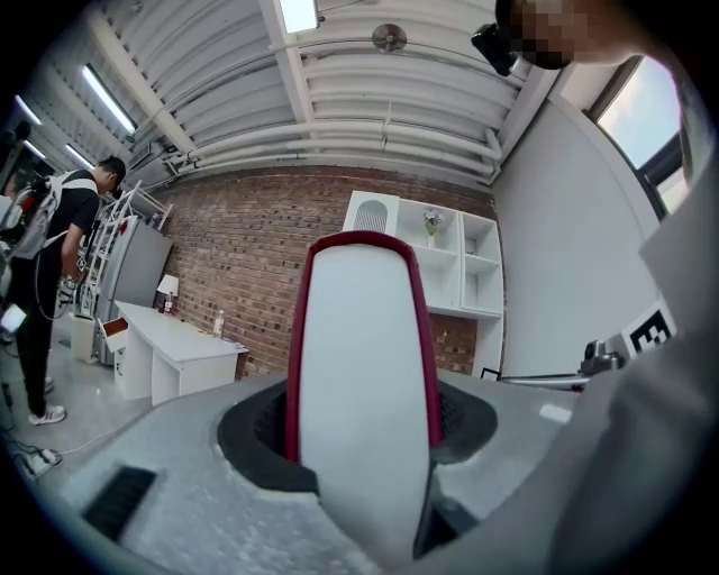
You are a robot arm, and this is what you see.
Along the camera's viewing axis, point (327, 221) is 133.5 centimeters out.
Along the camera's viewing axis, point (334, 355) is 7.0 centimeters out.
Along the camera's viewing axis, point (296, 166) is 153.7 centimeters out.
